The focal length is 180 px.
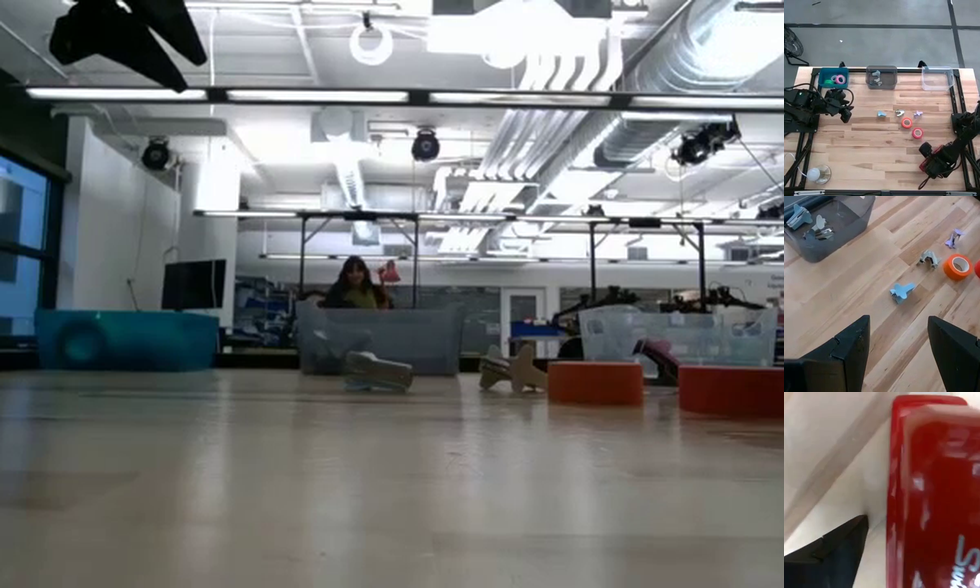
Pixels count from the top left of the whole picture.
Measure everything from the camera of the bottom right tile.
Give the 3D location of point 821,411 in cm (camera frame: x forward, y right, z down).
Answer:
(10.2, -3.3, -4.3)

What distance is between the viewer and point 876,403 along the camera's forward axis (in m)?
0.098

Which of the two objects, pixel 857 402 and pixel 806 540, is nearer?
pixel 857 402

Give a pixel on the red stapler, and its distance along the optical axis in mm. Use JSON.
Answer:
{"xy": [949, 495], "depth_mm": 59}

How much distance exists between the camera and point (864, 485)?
0.110 metres

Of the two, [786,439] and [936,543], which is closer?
[936,543]

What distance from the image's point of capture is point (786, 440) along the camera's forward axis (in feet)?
0.352

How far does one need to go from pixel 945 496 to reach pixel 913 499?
1.1cm

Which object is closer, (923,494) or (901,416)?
(923,494)

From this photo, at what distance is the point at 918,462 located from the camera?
0.200 feet

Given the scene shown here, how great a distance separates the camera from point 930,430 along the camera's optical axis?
6.3 centimetres

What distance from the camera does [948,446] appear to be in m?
0.060

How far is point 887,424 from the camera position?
100 millimetres

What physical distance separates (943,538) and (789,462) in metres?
0.097

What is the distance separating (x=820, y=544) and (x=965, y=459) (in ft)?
0.204

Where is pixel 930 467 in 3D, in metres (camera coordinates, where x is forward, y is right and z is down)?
(0.059, 0.017, -0.008)

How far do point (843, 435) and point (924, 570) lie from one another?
3.22 inches

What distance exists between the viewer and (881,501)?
0.365 feet
